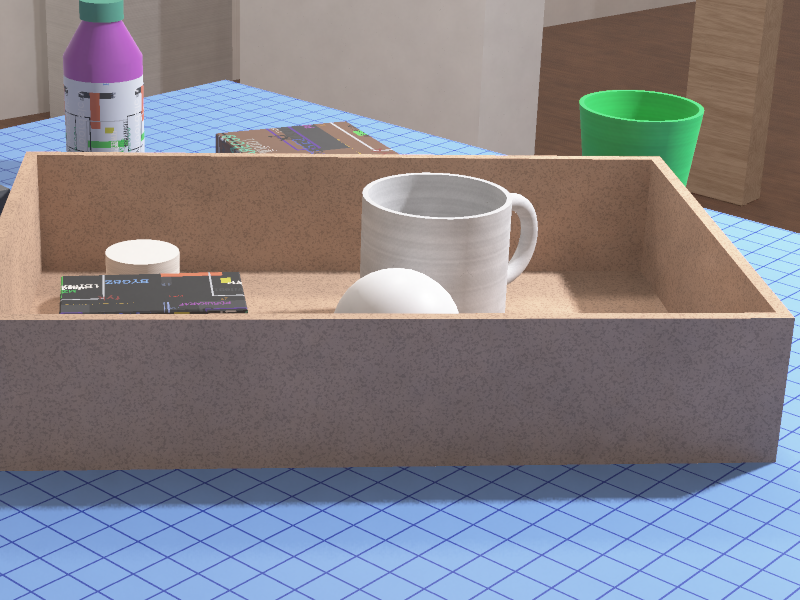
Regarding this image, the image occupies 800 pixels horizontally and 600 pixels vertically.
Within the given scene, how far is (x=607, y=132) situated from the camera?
1.025 m

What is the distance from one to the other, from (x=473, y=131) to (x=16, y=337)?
7.148 feet

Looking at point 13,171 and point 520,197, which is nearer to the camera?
point 520,197

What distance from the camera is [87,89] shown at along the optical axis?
111.8 centimetres

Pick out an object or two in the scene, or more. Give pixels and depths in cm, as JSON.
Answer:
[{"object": "bottle", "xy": [103, 82], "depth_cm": 111.6}]

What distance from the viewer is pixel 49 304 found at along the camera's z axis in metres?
0.938

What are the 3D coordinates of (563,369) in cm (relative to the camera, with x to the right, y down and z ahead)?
(7.6, 3.2, 76.4)

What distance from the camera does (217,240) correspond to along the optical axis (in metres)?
0.991

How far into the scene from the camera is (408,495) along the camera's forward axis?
74.8 centimetres

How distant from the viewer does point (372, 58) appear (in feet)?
9.773

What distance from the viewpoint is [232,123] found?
1.315 m

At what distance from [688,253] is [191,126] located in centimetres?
51.6

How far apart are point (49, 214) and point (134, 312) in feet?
0.730

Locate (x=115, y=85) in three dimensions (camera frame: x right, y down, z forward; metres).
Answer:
(-0.193, -0.146, 1.120)

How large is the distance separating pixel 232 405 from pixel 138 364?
0.047 metres

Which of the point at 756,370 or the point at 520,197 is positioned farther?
the point at 520,197

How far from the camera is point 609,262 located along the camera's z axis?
1021mm

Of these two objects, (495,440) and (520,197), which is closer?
(495,440)
